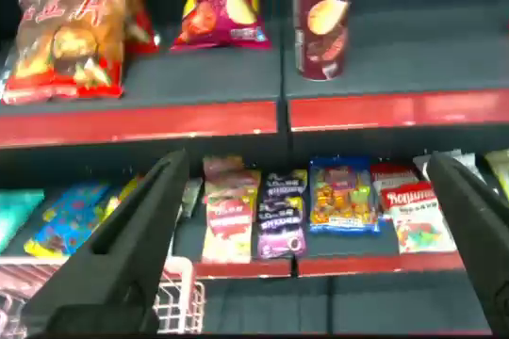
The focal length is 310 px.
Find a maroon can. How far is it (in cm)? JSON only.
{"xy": [320, 14], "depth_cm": 35.1}
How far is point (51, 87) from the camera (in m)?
0.407
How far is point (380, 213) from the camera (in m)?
0.732
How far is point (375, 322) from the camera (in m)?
0.960
